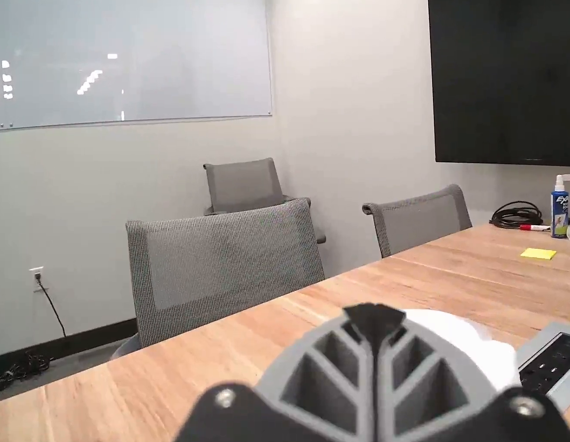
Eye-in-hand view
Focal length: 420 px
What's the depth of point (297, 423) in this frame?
The depth is 7.3 cm.

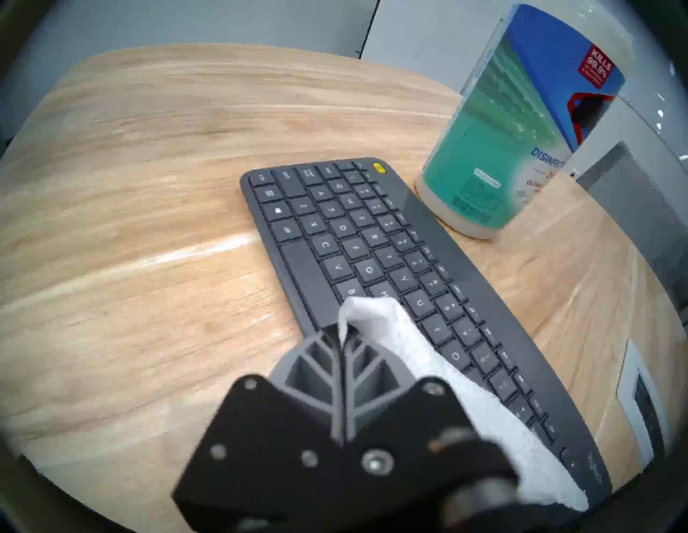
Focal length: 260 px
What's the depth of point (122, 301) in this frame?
The depth is 12.2 cm.

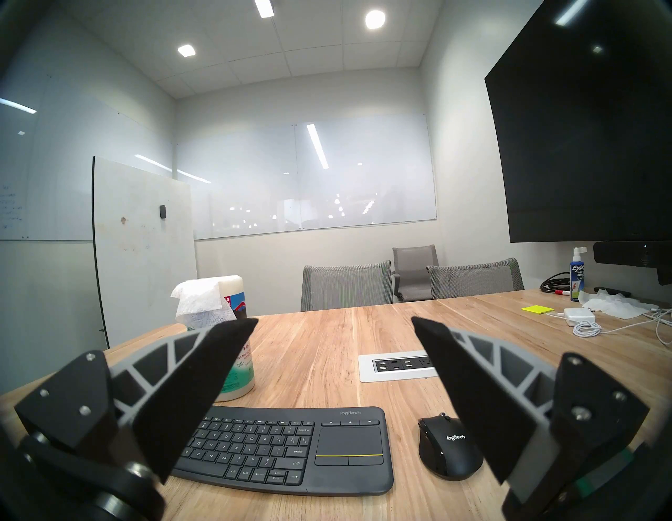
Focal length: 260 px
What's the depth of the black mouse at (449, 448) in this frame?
The depth is 23.3 cm.

